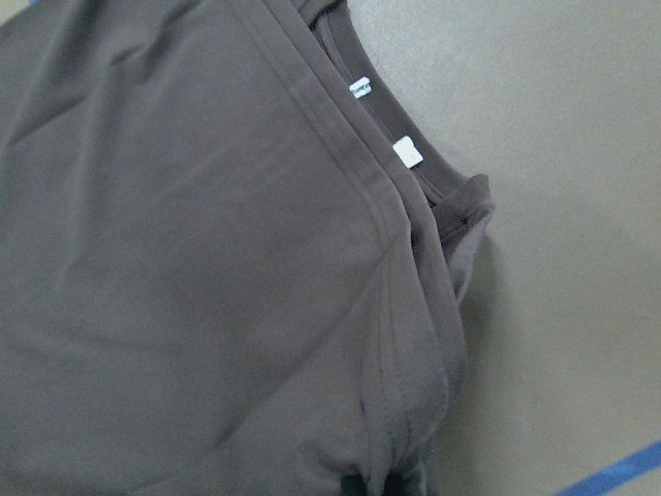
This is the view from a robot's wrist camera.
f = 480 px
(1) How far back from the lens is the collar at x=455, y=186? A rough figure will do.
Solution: about 261mm
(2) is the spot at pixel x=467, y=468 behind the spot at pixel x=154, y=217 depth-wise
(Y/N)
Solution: N
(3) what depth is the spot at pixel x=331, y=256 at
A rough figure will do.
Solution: about 271mm
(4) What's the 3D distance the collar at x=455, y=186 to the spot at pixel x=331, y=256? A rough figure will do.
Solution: about 79mm
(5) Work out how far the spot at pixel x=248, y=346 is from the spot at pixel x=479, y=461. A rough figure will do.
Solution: about 136mm
